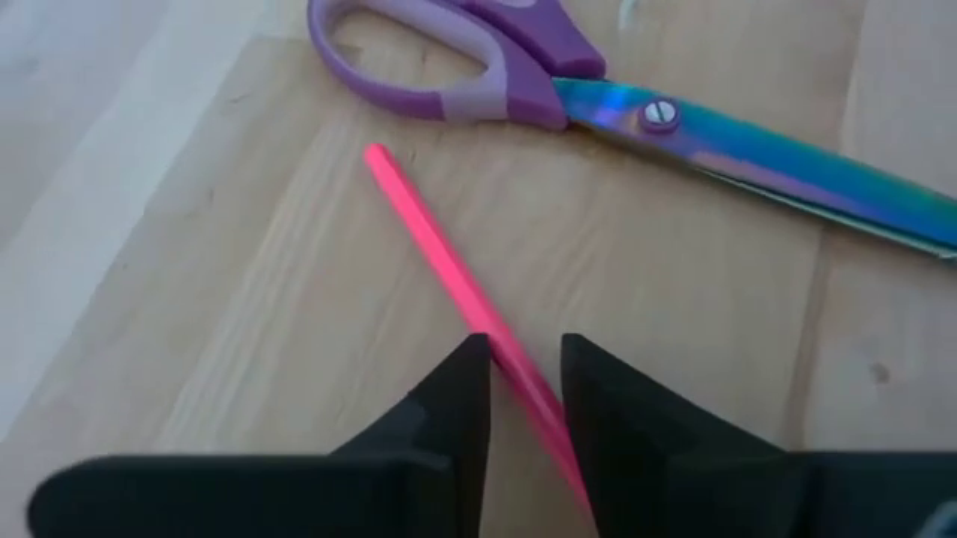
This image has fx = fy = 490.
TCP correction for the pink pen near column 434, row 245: left by 0.9 inches, up by 0.8 inches
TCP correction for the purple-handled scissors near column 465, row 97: left by 0.6 inches, up by 2.2 inches
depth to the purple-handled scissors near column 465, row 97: 5.0 inches
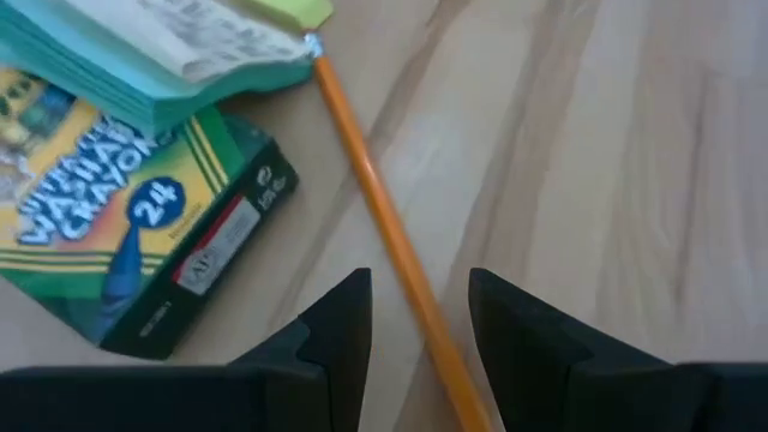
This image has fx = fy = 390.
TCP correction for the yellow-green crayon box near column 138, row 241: left by 3.0 inches, up by 0.6 inches
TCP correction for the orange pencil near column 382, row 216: left by 0.5 inches, up by 0.4 inches
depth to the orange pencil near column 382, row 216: 5.3 inches
